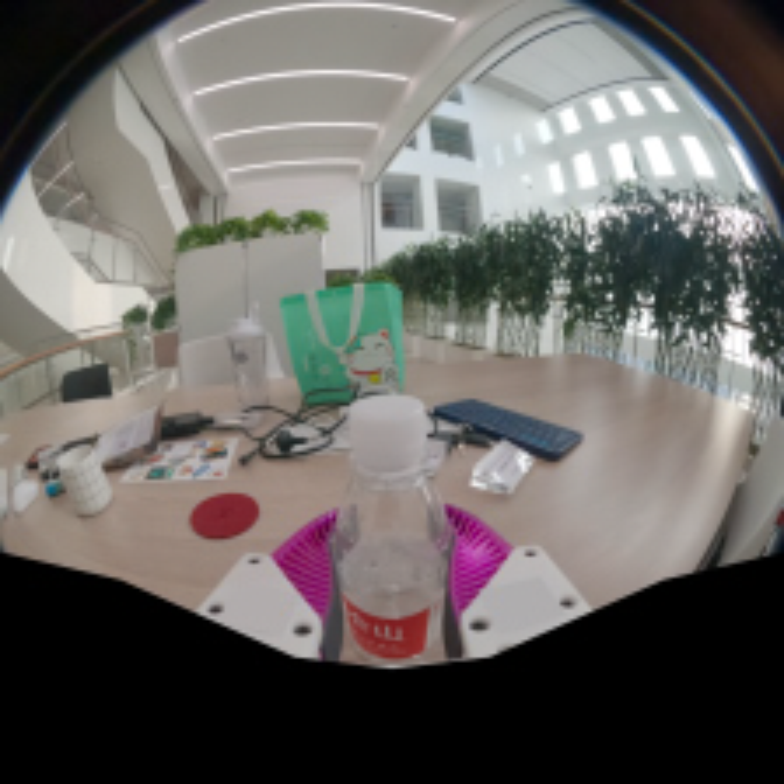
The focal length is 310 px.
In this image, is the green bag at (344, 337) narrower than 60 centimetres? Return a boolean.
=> True
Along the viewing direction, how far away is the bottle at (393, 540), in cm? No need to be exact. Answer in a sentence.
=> Looking through the camera, the bottle at (393, 540) is about 10 centimetres away.
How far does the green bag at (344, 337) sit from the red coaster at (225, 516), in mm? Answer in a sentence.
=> The actual distance between the red coaster at (225, 516) and the green bag at (344, 337) is close to 427 millimetres.
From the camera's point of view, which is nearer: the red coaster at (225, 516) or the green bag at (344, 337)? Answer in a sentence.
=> Comparing the red coaster at (225, 516) with the green bag at (344, 337), the nearer to the camera is the red coaster.
